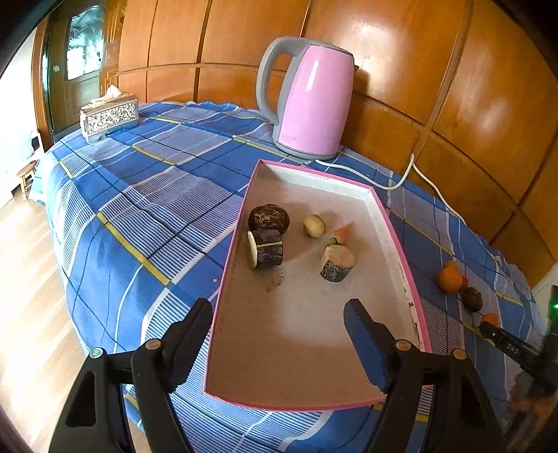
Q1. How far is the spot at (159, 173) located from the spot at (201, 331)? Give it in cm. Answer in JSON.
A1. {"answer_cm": 29.2}

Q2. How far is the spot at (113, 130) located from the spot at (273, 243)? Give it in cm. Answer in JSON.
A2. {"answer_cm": 55.6}

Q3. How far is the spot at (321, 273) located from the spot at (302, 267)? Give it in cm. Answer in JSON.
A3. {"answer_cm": 2.0}

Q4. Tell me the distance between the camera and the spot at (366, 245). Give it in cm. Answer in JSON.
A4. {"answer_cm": 25.4}

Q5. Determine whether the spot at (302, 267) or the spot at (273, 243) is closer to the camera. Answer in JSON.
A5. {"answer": "spot at (273, 243)"}

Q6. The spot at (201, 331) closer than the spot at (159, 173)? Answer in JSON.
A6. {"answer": true}

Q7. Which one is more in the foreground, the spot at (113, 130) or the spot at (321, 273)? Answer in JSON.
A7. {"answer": "spot at (321, 273)"}

